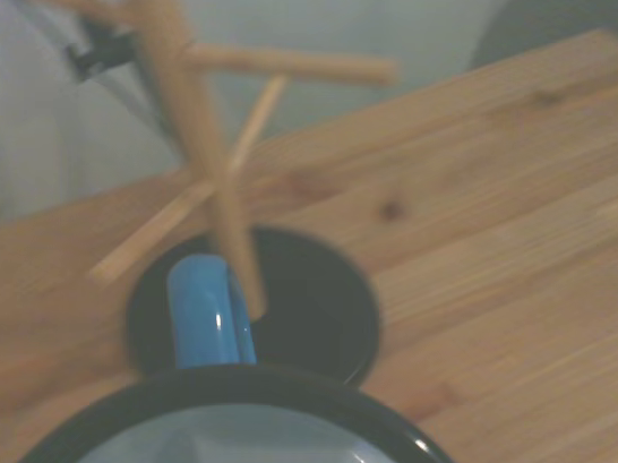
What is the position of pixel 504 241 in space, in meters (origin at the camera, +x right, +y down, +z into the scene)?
(0.132, 0.007, 0.474)

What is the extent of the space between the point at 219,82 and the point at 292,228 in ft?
1.415

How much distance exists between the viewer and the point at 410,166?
52.9 centimetres

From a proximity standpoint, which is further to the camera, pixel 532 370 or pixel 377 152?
pixel 377 152

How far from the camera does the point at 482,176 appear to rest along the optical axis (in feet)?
1.705

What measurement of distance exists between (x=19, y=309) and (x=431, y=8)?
69.5 cm

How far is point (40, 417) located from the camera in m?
0.396

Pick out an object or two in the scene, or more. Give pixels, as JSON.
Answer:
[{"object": "mug tree", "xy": [188, 129]}, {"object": "blue loop handle", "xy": [211, 310]}]

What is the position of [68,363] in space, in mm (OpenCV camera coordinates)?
(-145, 80, 420)

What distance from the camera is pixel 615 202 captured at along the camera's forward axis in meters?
0.496

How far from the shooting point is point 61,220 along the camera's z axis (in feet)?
1.652

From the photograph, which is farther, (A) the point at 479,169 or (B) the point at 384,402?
(A) the point at 479,169

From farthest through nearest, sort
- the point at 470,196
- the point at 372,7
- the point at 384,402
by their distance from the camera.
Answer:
the point at 372,7
the point at 470,196
the point at 384,402

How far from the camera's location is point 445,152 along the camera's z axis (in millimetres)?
539

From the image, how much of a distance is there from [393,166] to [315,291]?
13.9 centimetres

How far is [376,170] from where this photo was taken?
52.7 centimetres

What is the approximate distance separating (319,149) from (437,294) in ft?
0.534

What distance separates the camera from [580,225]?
18.96 inches
